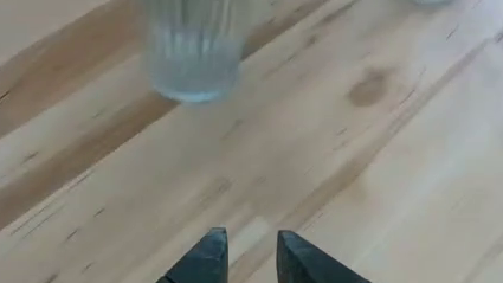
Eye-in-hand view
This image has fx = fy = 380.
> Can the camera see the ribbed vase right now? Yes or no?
yes
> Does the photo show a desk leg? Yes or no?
no
